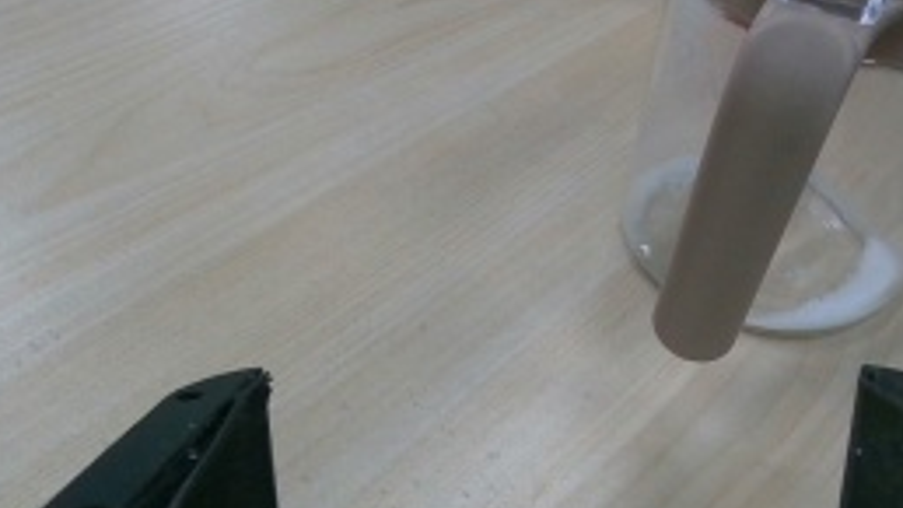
Please work out how wide the pale brown handle is. Report lengths in inches.
Answer:
0.7
length the pale brown handle please
Report lengths in inches.
Answer:
2.7
